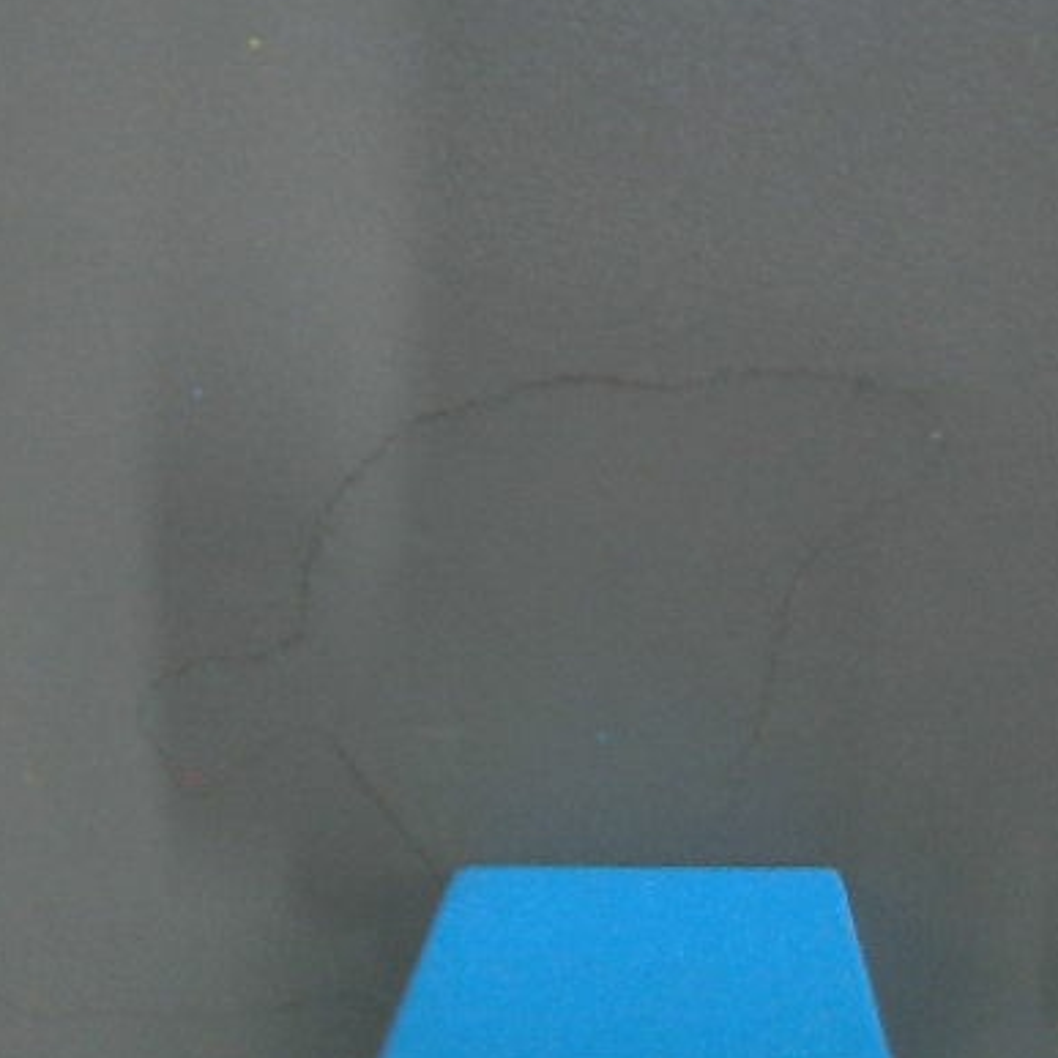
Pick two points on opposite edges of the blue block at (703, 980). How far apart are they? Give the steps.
Actual size: about 4.8 cm
Edge pixels: (411, 980), (867, 980)
Size in the image = 867 - 411 = 456 px
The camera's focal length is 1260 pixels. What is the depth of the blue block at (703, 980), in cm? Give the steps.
Depth = focal length * actual size / size in the image = 1260 * 4.8 / 456 = 13.3 cm
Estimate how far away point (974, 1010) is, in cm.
16.7
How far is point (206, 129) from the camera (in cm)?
15.7
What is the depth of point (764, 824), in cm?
16.5
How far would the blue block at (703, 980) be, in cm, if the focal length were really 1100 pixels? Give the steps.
Depth = focal length * actual size / size in the image = 1100 * 4.8 / 456 = 11.6 cm
